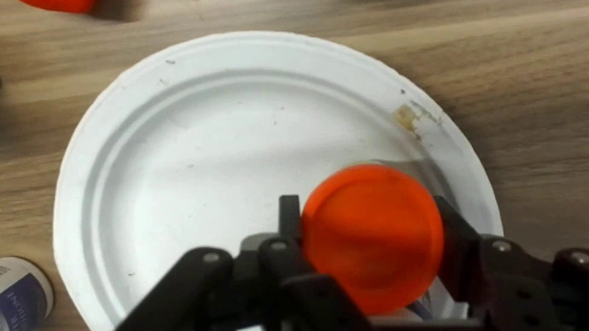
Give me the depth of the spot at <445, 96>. 0.194 meters
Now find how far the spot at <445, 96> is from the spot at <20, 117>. 0.216 meters
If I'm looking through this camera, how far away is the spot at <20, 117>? 0.233 meters
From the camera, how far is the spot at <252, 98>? 0.202 meters
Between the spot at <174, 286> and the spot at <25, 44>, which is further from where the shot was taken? the spot at <25, 44>
